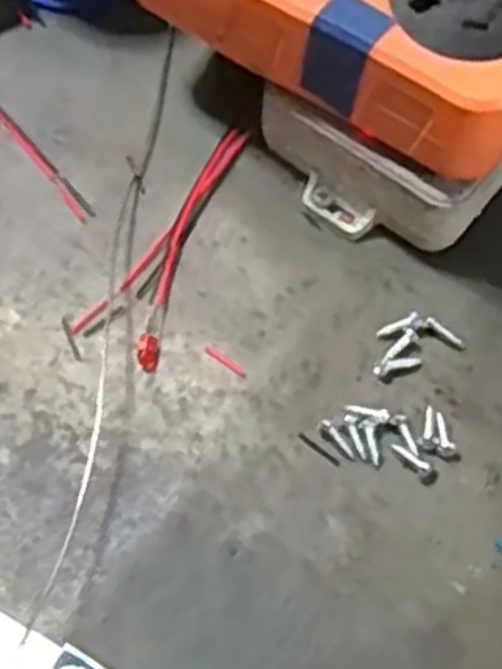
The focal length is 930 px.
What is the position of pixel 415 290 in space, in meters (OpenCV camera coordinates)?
(0.052, -0.013, 0.298)

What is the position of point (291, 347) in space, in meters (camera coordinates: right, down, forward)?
(0.012, 0.004, 0.287)

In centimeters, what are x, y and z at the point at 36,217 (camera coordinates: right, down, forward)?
(-6.9, -3.7, 31.0)

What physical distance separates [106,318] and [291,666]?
120 millimetres

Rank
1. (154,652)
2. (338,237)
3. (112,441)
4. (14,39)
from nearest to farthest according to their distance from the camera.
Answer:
(154,652), (112,441), (338,237), (14,39)

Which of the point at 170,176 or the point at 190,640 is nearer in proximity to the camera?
the point at 190,640

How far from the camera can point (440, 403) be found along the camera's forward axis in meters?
0.281

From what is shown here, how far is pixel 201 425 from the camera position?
275 mm

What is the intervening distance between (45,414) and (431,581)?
0.122m

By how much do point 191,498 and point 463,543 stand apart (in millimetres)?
79

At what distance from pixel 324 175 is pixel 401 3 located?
5.9 centimetres

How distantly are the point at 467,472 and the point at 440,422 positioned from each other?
1.7 cm

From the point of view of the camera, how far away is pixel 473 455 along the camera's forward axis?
0.272 meters

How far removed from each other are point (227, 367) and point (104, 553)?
6.7cm

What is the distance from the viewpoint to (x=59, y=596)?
0.251 metres

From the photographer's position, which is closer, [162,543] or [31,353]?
[162,543]

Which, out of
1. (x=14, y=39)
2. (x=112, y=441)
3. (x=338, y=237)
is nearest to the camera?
(x=112, y=441)

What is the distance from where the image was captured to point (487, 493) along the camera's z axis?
0.267 meters

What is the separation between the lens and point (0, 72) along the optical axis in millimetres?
338

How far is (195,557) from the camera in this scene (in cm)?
25.7

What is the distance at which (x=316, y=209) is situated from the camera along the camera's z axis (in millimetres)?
308

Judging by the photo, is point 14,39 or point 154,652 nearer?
point 154,652

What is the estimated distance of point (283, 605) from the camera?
0.250m
